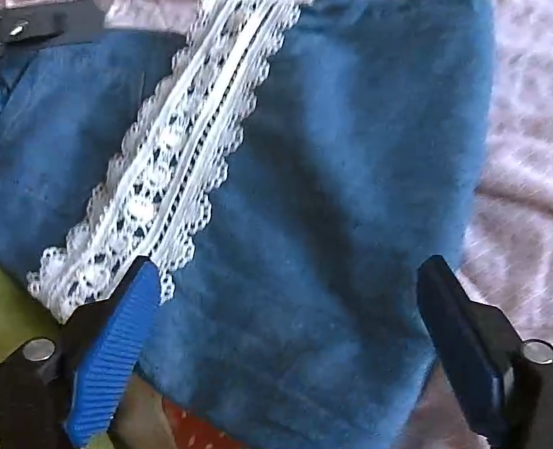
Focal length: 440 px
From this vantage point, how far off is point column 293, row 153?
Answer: I'd estimate 18.3 centimetres.
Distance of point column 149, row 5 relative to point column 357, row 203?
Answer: Estimated: 30.5 centimetres.
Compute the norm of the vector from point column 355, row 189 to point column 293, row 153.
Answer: Around 3.2 centimetres, point to point.
